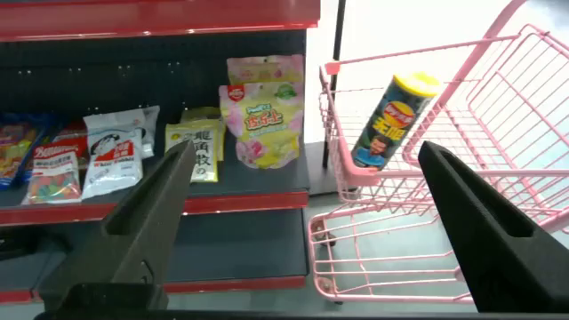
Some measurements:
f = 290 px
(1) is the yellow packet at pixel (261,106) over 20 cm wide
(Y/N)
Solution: N.
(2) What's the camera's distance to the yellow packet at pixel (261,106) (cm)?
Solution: 59.1 cm.
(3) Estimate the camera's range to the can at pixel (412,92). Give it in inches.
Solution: The camera is 15.5 in from the can at pixel (412,92).
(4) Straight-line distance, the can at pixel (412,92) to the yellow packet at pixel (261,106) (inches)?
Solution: My estimate is 11.6 in.
